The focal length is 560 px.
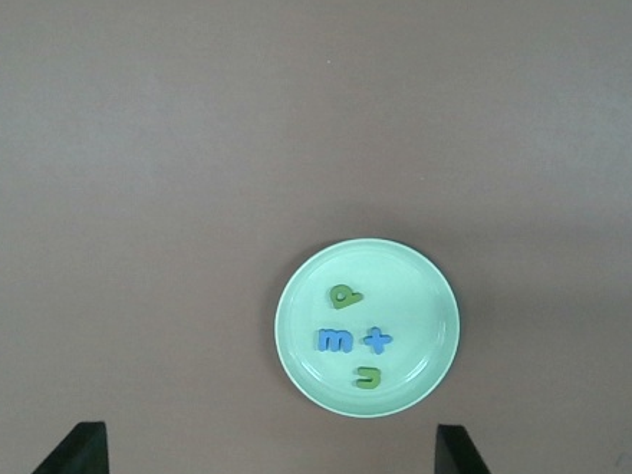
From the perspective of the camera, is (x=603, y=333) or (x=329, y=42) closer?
(x=329, y=42)

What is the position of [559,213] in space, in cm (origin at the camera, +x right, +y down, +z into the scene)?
(27.0, -2.6, 62.2)

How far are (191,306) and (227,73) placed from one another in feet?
0.846

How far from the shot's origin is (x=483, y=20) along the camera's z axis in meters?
0.597

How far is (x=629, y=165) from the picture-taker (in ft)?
2.028

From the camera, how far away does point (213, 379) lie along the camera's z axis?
63.2 cm

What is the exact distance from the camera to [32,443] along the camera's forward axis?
634 mm

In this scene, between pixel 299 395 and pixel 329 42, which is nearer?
pixel 329 42

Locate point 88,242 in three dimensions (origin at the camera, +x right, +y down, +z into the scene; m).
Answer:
(-0.252, 0.006, 0.611)

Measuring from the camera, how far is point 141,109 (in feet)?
1.959

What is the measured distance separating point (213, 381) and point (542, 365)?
0.378m

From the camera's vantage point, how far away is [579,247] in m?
0.627

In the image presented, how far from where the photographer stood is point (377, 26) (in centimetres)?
59.5

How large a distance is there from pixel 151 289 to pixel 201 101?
215mm

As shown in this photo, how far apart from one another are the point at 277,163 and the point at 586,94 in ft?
1.127

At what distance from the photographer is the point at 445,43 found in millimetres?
599

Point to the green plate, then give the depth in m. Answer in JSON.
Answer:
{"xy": [431, 285], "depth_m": 0.612}
